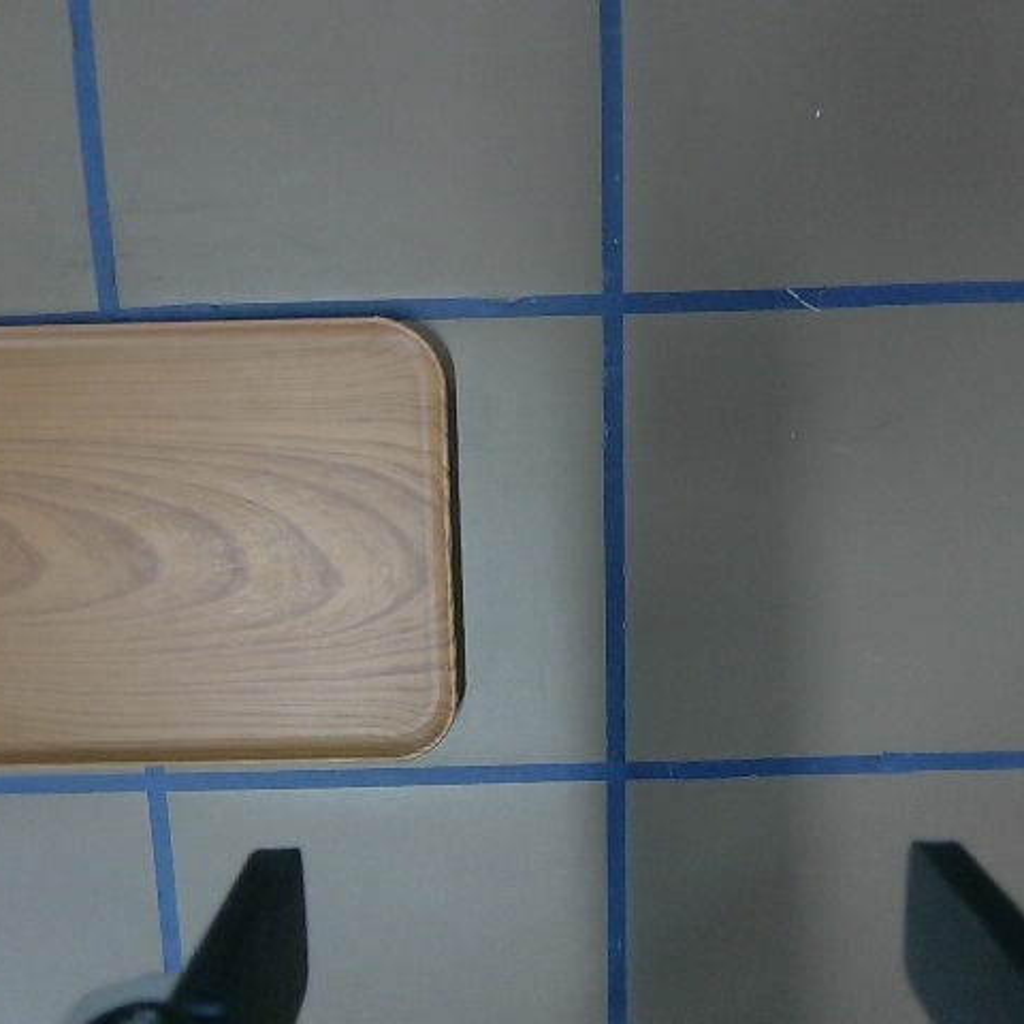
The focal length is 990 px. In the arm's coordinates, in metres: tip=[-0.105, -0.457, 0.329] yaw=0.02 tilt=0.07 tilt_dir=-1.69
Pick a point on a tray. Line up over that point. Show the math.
Tray: at (129, 542)
Where the gripper would land: (553, 511)
Error right in the image ≈ -0.213 m
Error up in the image ≈ -0.014 m
Image right, in the arm's axes = (cos(yaw), sin(yaw)) = (cos(0.02), sin(0.02)) = (1.000, 0.020)
Image up, in the arm's axes = (-sin(yaw), cos(yaw)) = (-0.020, 1.000)
Move = error right × image right + error up × image up = -0.213 × (1.000, 0.020) + (-0.014) × (-0.020, 1.000) = (-0.213, -0.018) m
Goal = tip + move = (-0.105, -0.457) + (-0.213, -0.018) = (-0.318, -0.475) m
Distance to move = √((-0.213)² + (-0.018)²) = 0.214 m
Lined up before moving (within 0.02 m)? 0.214 ≥ 0.02, so no
